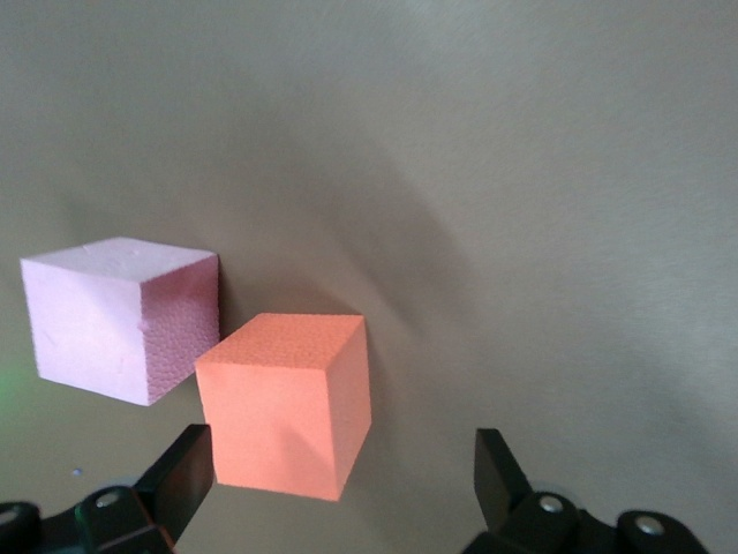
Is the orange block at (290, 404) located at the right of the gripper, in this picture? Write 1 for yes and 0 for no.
0

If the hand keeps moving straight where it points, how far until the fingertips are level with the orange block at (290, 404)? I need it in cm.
Roughly 1.5 cm

